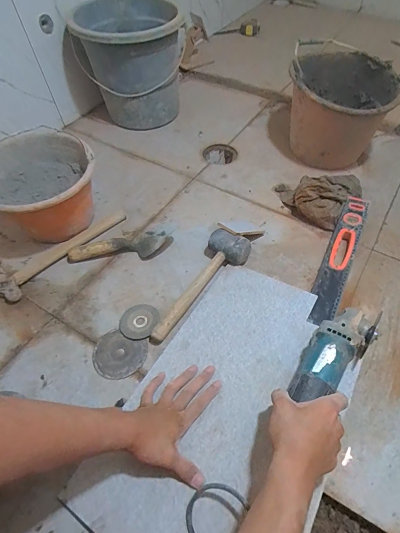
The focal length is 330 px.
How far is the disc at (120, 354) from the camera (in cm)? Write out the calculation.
Edge pixels: (92, 354), (147, 354)
Physical size ~ 10.3 cm
Size in the image = 147 - 92 = 55 px
Distance = focal length * physical size / size in the image = 330 * 10.3 / 55 = 61.8 cm
